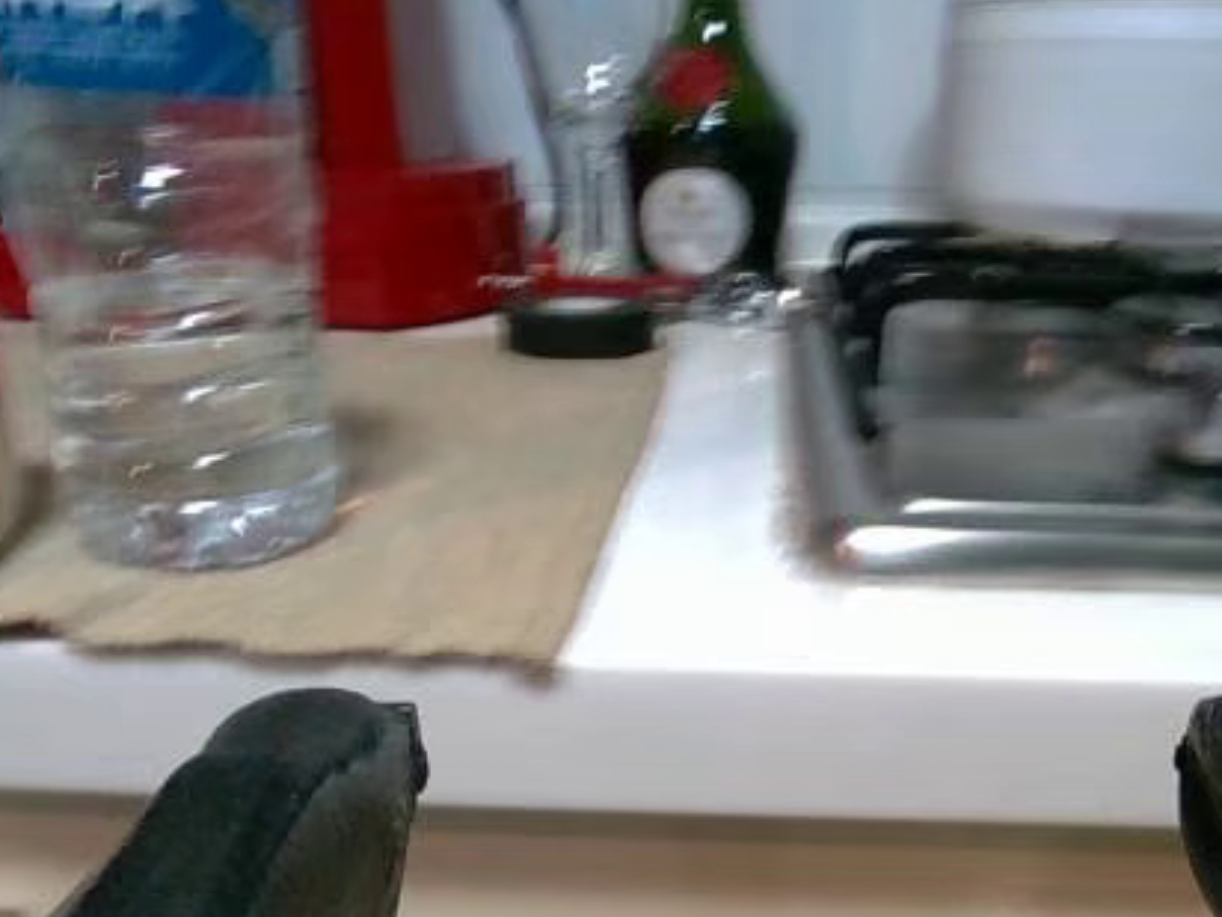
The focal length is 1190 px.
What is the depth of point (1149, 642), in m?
0.26
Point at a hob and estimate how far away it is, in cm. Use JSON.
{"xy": [1187, 437], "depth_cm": 30.3}
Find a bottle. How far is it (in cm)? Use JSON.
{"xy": [167, 298], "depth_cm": 25.6}
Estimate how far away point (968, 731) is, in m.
0.24
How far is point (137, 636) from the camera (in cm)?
25.1
